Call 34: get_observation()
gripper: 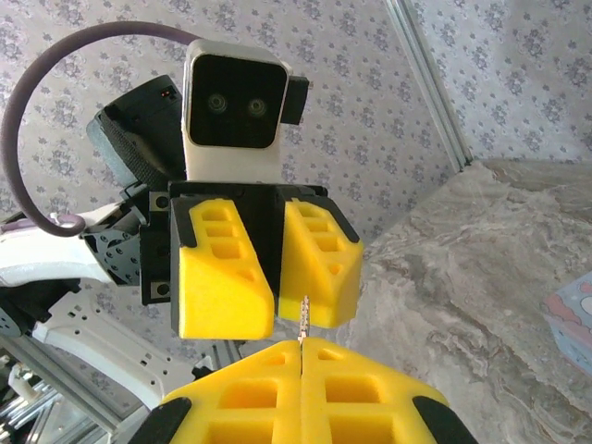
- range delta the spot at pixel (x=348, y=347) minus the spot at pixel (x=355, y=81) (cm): -21
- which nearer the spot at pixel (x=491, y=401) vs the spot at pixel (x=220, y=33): spot at pixel (x=491, y=401)
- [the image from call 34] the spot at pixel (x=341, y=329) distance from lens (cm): 64
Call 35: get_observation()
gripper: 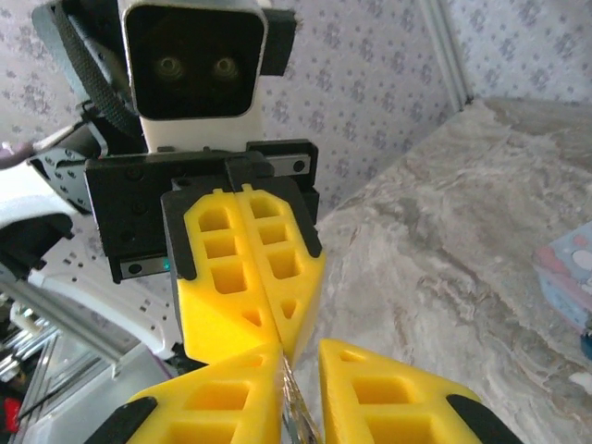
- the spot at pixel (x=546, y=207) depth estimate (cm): 52
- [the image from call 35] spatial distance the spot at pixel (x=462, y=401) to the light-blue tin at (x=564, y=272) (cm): 38
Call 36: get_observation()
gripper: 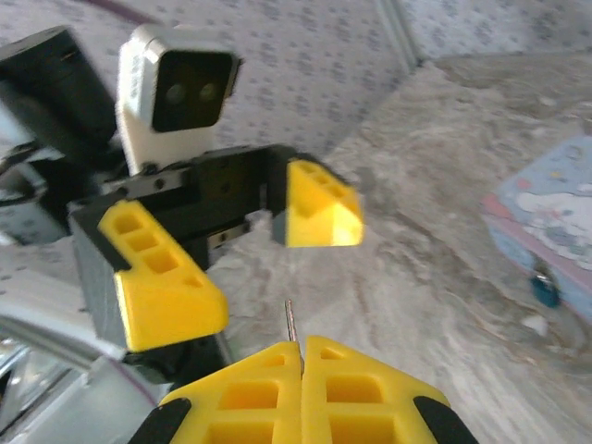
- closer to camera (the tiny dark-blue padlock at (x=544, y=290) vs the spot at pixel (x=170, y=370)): tiny dark-blue padlock at (x=544, y=290)
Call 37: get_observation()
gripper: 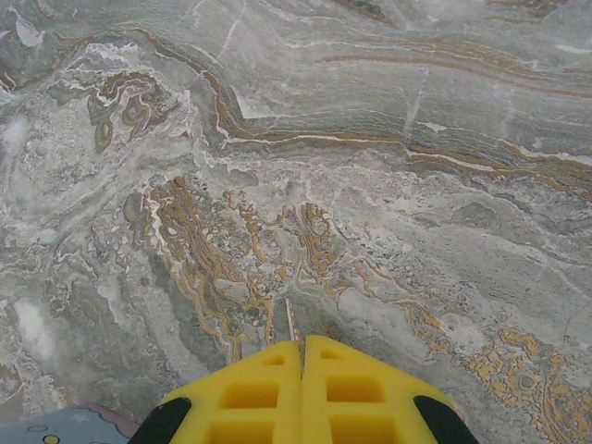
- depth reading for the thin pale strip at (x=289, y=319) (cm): 15
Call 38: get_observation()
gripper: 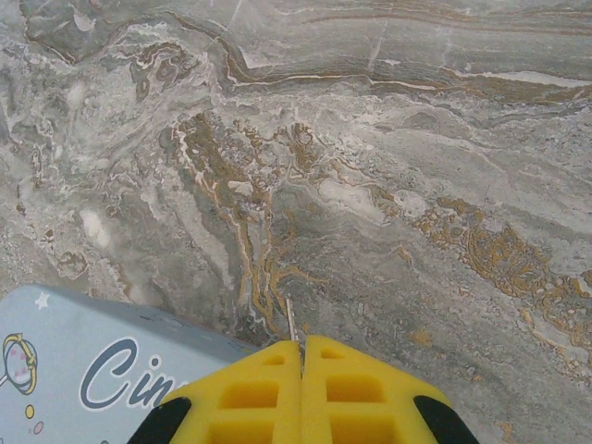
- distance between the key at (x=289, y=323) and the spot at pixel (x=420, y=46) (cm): 17
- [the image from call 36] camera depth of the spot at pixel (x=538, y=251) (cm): 31
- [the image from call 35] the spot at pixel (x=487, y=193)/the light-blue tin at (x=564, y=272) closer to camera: light-blue tin at (x=564, y=272)
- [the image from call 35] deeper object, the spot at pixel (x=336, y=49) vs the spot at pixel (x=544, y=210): spot at pixel (x=336, y=49)
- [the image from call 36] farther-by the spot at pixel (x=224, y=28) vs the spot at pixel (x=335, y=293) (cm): 16
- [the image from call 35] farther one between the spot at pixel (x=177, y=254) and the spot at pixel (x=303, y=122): spot at pixel (x=303, y=122)
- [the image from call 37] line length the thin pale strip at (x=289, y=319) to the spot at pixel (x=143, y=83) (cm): 15
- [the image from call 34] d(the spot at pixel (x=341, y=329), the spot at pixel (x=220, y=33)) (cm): 60
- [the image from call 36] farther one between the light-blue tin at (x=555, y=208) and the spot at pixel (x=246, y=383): light-blue tin at (x=555, y=208)
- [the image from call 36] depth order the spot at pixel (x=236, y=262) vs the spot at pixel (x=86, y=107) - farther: spot at pixel (x=236, y=262)
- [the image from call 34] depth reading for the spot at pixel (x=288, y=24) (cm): 73
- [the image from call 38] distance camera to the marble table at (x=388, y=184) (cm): 19
